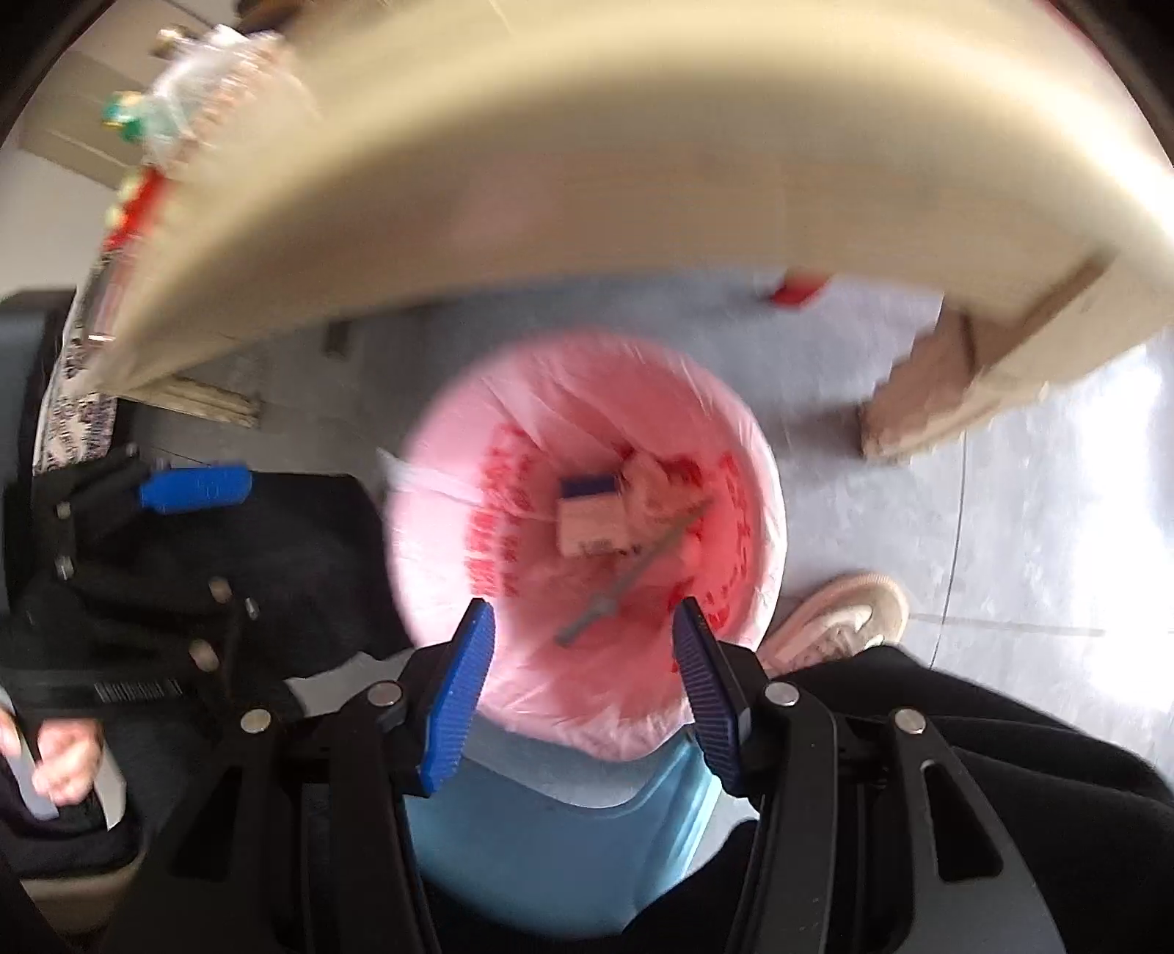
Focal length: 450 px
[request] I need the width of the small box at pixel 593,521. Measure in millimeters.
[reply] 64 millimeters.
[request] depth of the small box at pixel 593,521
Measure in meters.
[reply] 0.420 meters.
